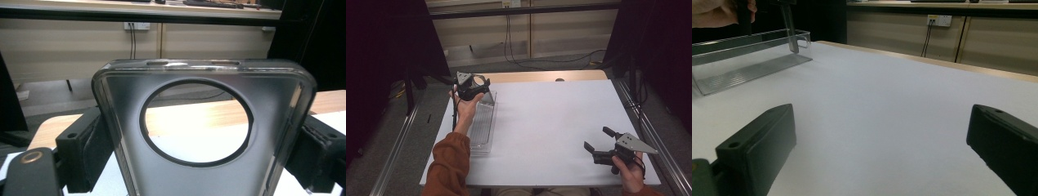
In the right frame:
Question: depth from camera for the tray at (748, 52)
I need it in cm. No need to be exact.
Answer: 35 cm.

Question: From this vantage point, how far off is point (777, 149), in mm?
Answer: 72 mm.

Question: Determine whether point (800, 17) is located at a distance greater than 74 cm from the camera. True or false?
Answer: True.

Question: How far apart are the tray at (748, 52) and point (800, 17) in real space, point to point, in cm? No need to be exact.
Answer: 99 cm.

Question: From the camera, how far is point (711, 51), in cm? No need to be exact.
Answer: 38 cm.

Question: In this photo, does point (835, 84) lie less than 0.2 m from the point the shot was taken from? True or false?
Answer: False.

